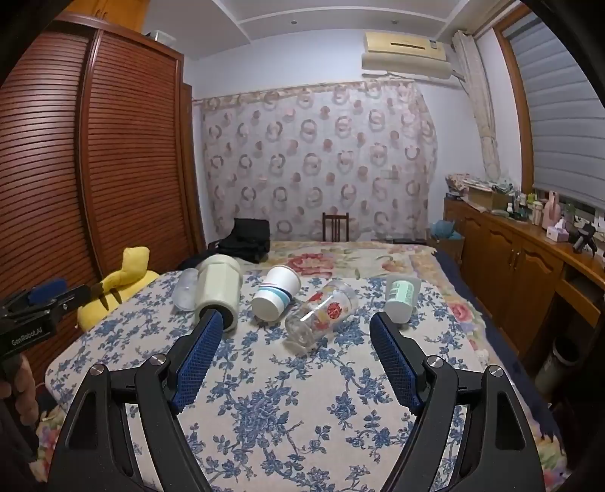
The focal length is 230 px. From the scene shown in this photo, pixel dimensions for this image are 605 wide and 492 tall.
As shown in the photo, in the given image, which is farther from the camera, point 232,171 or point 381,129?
point 232,171

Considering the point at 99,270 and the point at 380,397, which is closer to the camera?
the point at 380,397

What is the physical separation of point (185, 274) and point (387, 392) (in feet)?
1.350

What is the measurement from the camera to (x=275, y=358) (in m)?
0.290

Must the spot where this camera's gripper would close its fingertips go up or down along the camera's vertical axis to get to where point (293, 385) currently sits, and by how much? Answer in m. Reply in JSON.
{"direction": "down", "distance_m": 0.123}

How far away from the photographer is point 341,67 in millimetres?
1642

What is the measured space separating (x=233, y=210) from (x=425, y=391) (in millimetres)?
2383

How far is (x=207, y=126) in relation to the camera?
2029 millimetres

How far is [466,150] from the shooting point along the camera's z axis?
1.645m

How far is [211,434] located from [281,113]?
2268mm

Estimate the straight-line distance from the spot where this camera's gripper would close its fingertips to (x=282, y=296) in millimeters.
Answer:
242

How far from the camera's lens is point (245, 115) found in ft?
6.379

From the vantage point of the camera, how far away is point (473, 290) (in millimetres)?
1324

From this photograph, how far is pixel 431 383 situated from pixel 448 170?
2.366 m

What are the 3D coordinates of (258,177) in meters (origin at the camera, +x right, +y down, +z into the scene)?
(-0.367, -0.708, 2.140)

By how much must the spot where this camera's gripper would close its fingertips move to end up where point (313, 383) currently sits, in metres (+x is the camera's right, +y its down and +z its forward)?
(0.019, 0.122, 0.116)

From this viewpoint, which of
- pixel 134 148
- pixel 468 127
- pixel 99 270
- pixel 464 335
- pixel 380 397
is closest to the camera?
pixel 380 397

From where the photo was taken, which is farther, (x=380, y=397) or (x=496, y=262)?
(x=496, y=262)

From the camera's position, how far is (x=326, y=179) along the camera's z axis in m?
2.048

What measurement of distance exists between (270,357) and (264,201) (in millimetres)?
2034

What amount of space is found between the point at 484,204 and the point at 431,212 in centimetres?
71.9

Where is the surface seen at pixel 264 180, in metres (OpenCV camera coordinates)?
(-0.311, -0.672, 2.143)

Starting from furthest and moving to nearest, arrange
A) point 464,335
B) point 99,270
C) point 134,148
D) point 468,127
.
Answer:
point 468,127, point 134,148, point 99,270, point 464,335

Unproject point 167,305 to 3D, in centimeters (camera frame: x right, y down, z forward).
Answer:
(-26.6, 11.2, 41.8)

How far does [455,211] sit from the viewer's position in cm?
169.6

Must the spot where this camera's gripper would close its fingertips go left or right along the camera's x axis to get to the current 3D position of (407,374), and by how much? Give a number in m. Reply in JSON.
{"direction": "right", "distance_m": 0.040}

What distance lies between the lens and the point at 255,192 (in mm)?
2191
